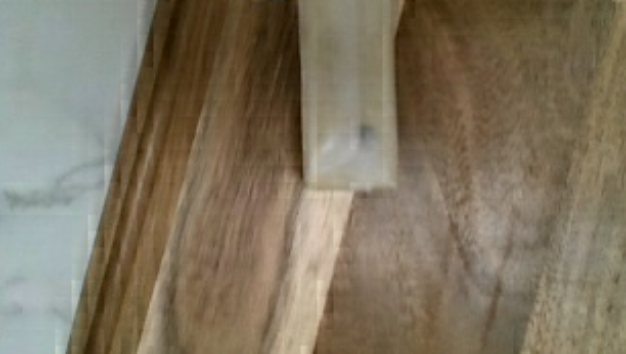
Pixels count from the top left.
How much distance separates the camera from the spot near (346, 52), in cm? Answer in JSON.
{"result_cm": 20.4}
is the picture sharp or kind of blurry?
it's pretty blurry, with fine details smeared out.
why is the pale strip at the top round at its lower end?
it isn't round, its lower end is squared off.
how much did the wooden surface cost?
can't tell from the photo
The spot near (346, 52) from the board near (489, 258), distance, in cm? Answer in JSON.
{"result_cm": 9.4}
